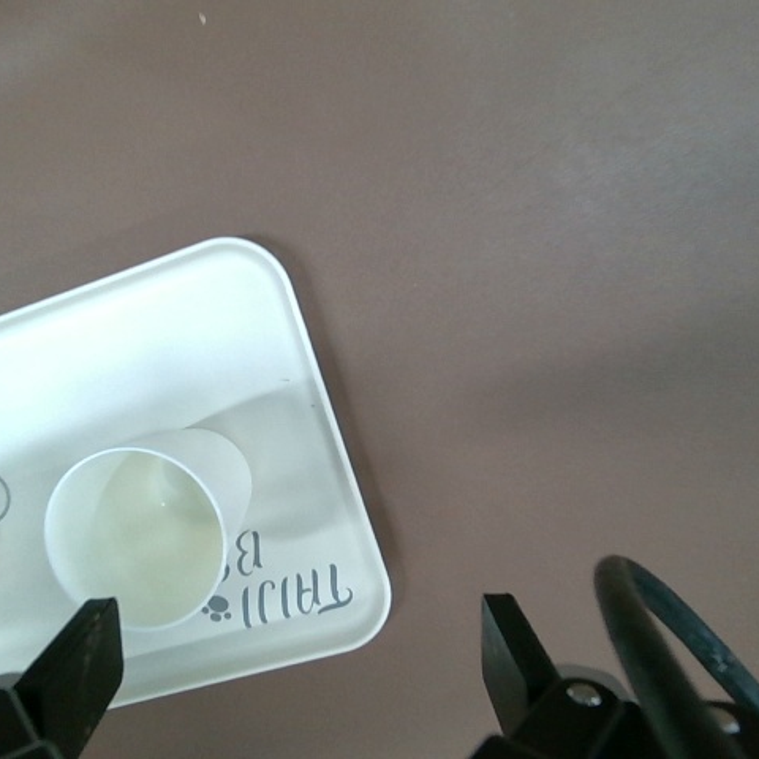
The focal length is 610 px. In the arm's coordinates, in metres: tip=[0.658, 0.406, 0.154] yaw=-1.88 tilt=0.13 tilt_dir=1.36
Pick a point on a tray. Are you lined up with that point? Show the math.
Tray: pixel (190, 339)
Going straight down, the gripper lands at: (353, 463)
Gap right in the image: about -0.084 m
Gap up in the image: about 0.062 m
Image right, in the arm's axes = (cos(yaw), sin(yaw)) = (cos(-1.88), sin(-1.88)) = (-0.304, -0.953)
Image up, in the arm's axes = (-sin(yaw), cos(yaw)) = (0.953, -0.304)
Move = gap right * image right + gap up * image up = -0.084 * (-0.304, -0.953) + 0.062 * (0.953, -0.304) = (0.085, 0.061) m
New position = tip + move = (0.658, 0.406) + (0.085, 0.061) = (0.743, 0.467) m
Distance to move = sqrt(0.085^2 + 0.061^2) = 0.105 m
Lined up (within 0.02 m)? 0.105 >= 0.02, so no
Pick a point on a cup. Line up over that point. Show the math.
Cup: pixel (144, 514)
Going straight down, the gripper lands at: (353, 463)
Gap right in the image: about -0.109 m
Gap up in the image: about -0.027 m
Image right, in the arm's axes = (cos(yaw), sin(yaw)) = (cos(-1.88), sin(-1.88)) = (-0.304, -0.953)
Image up, in the arm's axes = (-sin(yaw), cos(yaw)) = (0.953, -0.304)
Move = gap right * image right + gap up * image up = -0.109 * (-0.304, -0.953) + (-0.027) * (0.953, -0.304) = (0.007, 0.112) m
New position = tip + move = (0.658, 0.406) + (0.007, 0.112) = (0.665, 0.518) m
Distance to move = sqrt(0.007^2 + 0.112^2) = 0.112 m
Lined up already (within 0.02 m)? 0.112 >= 0.02, so no
